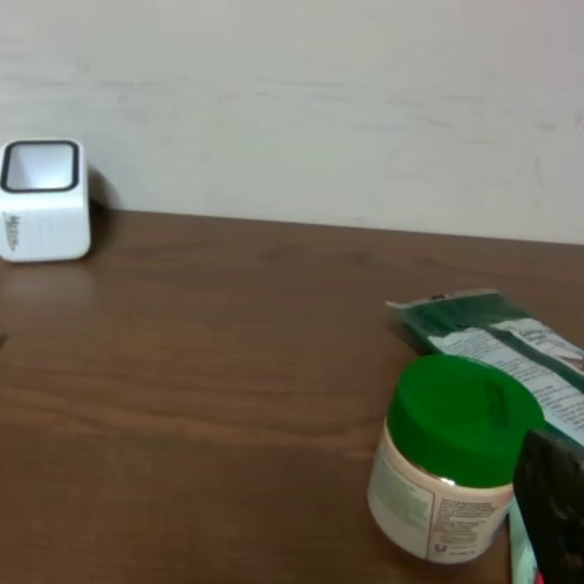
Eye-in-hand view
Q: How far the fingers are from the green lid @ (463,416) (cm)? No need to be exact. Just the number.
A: 17
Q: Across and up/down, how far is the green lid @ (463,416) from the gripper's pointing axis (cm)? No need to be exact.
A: right 10; down 8
